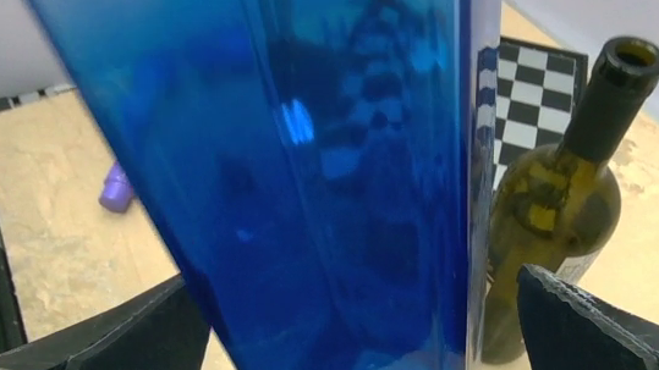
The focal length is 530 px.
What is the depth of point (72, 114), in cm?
60.9
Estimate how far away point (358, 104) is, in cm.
6.9
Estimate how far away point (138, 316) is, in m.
0.112
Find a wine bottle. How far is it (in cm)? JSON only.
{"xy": [558, 198], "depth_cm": 29.9}
